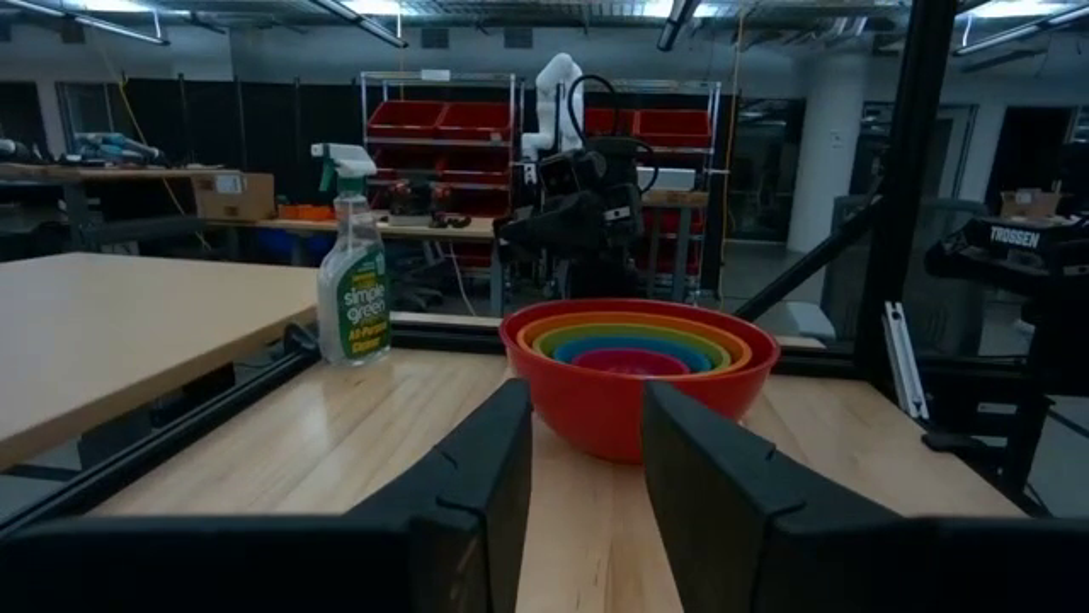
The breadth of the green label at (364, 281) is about 62 mm.
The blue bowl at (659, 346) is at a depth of 596 mm.
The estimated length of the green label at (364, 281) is 124 mm.
